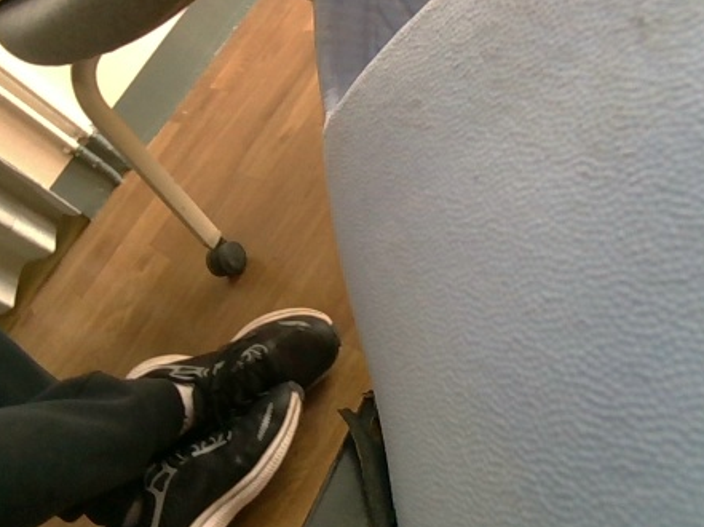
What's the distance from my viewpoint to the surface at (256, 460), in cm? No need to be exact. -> 66 centimeters
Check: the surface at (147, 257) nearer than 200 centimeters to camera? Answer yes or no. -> yes
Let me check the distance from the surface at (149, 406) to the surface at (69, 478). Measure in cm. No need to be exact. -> 11 centimeters
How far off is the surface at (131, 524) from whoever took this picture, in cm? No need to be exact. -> 63 centimeters
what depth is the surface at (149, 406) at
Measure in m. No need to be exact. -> 0.61 meters
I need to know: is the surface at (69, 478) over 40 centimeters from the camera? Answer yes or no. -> yes
